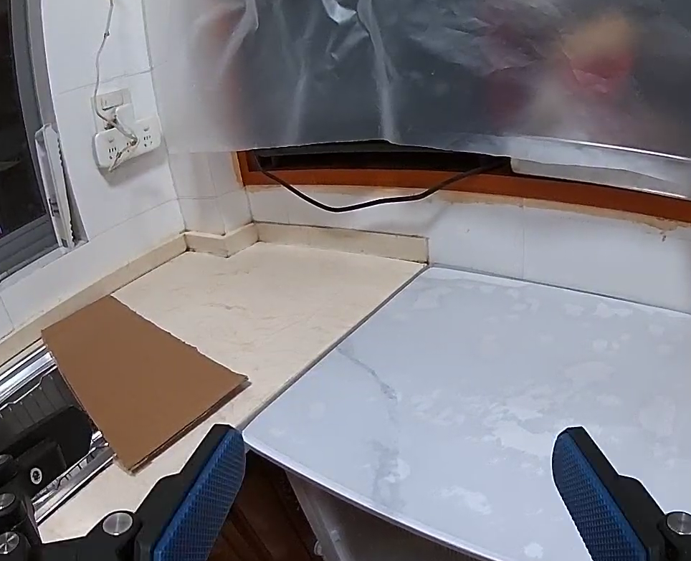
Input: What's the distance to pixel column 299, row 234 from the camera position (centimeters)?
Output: 80.8 centimeters
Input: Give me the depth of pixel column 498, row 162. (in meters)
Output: 0.535 meters
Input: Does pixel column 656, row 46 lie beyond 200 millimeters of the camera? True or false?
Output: true
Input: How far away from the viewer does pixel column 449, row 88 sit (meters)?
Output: 0.478 meters
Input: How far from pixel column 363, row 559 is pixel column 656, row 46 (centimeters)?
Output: 66.7 centimeters
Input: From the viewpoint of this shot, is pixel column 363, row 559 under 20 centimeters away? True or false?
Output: false
